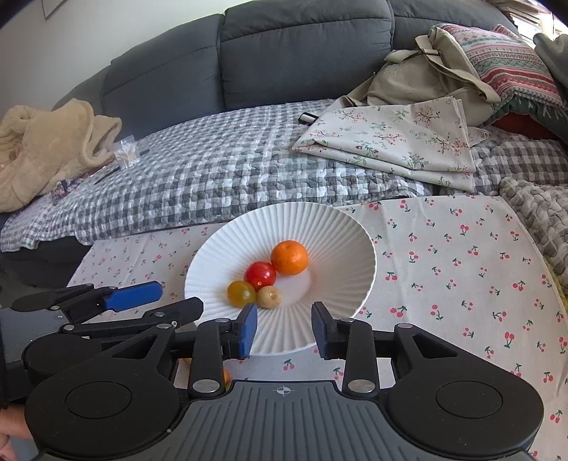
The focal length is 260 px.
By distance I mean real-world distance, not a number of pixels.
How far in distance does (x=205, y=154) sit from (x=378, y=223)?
0.368 m

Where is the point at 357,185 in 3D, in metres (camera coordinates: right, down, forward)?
(0.109, -0.089, 0.378)

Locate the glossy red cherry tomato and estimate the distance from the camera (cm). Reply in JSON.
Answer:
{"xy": [260, 276], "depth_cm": 29.1}

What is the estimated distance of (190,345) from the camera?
0.280 ft

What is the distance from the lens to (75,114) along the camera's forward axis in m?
0.778

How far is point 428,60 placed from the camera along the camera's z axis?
44.8 centimetres

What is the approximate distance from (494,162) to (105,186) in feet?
2.743

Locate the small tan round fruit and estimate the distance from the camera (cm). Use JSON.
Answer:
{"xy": [269, 297], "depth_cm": 27.4}

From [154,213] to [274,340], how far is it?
0.355 meters

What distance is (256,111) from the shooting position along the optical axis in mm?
721

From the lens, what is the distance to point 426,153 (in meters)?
0.378

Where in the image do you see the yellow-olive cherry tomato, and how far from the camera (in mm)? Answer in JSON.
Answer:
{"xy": [241, 293], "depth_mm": 275}

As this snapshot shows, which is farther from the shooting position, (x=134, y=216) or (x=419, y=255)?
(x=134, y=216)

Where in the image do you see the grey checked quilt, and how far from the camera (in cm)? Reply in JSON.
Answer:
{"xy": [220, 170], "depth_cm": 44.9}

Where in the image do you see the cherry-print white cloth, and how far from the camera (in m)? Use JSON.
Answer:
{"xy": [462, 270], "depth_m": 0.263}

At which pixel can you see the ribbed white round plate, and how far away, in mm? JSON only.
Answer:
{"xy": [341, 227], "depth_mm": 316}

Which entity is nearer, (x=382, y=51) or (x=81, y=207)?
(x=81, y=207)

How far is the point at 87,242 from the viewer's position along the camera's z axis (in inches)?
20.15

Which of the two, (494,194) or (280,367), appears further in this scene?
(494,194)

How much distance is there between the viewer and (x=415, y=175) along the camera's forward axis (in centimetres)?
36.0

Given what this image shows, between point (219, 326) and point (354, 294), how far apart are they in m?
0.179

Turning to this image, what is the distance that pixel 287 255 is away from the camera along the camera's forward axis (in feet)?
0.972

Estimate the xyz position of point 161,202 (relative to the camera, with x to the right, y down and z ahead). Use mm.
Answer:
(-229, -80, 453)
